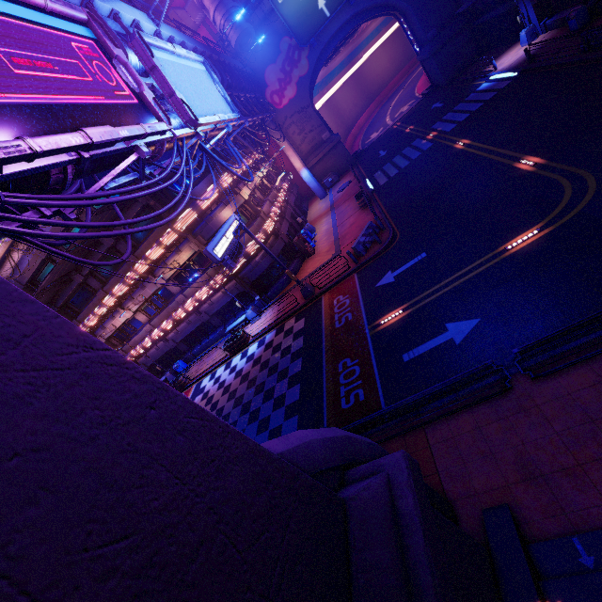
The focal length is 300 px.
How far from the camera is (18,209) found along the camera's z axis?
23.6 ft

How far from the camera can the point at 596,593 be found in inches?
180

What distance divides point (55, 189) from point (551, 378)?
1251 cm

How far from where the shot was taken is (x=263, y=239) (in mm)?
23625

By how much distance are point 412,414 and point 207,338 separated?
905 inches

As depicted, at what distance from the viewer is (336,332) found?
15.7 metres

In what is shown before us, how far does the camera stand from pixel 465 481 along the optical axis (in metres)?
7.18

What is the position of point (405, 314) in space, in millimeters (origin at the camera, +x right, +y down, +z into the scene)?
(4497, 585, 12906)

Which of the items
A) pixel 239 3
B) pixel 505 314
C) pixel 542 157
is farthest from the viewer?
pixel 239 3

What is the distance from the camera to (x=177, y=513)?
2346 mm

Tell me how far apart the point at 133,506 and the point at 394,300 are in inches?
523

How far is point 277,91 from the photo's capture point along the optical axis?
3531 cm

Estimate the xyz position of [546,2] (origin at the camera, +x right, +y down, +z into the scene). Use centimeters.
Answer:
(1808, -2195, 2212)

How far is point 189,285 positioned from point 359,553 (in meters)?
24.3

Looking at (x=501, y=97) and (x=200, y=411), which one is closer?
(x=200, y=411)

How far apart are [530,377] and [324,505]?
22.2ft

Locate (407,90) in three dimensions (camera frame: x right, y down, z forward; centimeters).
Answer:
(1750, -3446, 4934)

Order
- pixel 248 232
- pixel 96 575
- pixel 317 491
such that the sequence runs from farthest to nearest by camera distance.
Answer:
pixel 248 232 → pixel 317 491 → pixel 96 575

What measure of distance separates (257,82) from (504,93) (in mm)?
24608

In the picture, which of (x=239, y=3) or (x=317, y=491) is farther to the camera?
(x=239, y=3)

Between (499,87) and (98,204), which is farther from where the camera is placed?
(499,87)

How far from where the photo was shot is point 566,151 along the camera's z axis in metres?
12.8

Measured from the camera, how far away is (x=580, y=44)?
16.9 meters
